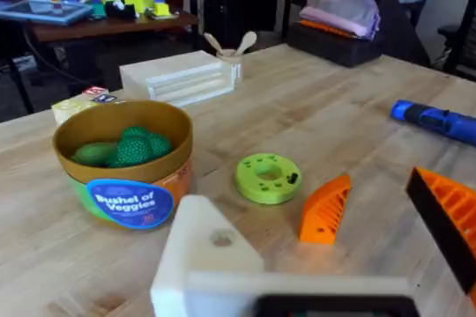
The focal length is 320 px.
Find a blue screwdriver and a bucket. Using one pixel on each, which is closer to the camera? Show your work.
Blue screwdriver: at (456, 125), depth ≈ 55.8 cm
Bucket: at (124, 163), depth ≈ 30.1 cm
Compare the depths: 30.1 < 55.8
Closer to the camera: bucket
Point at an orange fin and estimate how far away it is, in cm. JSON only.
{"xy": [460, 219], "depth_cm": 13.2}
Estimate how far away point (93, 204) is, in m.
0.320
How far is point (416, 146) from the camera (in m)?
0.549
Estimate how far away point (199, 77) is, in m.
0.620
